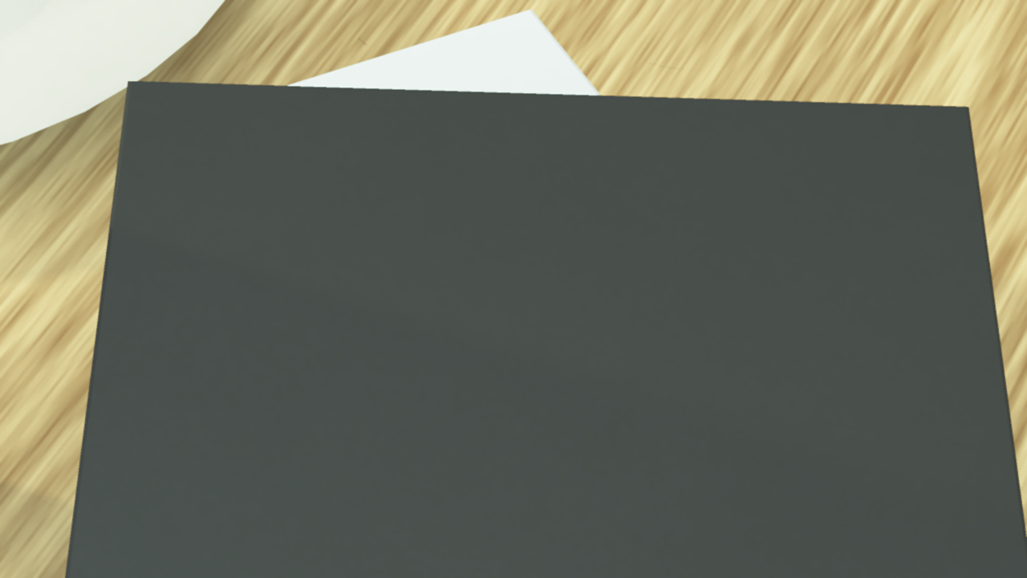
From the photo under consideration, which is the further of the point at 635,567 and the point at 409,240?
the point at 409,240

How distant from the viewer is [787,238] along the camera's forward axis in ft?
2.217

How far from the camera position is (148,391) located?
2.100 feet

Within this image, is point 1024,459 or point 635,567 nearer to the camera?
point 635,567

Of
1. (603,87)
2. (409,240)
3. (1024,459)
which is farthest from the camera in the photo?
(603,87)

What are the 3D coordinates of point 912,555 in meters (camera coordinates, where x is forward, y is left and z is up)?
(0.618, -0.071, -0.048)

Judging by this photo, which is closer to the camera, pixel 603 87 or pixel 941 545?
pixel 941 545

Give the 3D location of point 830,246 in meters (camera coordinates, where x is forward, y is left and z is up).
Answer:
(0.674, -0.062, 0.008)

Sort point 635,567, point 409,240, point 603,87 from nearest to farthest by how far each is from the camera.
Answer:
point 635,567 < point 409,240 < point 603,87

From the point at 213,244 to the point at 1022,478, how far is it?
193 mm

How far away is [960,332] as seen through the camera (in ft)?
2.162

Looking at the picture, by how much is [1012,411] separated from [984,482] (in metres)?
0.135

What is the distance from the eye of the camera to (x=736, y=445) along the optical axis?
0.636 meters

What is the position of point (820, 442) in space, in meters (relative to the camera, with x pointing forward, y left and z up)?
(0.637, -0.056, -0.028)

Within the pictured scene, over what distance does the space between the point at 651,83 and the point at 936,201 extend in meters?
0.164

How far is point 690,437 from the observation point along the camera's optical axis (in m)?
0.637

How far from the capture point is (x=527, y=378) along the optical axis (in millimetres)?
646

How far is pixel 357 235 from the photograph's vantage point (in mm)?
672

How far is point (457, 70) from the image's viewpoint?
762 mm

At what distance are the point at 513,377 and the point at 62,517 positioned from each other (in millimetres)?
132

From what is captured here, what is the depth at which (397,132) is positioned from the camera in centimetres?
69.3

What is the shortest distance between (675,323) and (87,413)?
112 millimetres

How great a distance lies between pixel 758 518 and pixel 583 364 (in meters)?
0.049
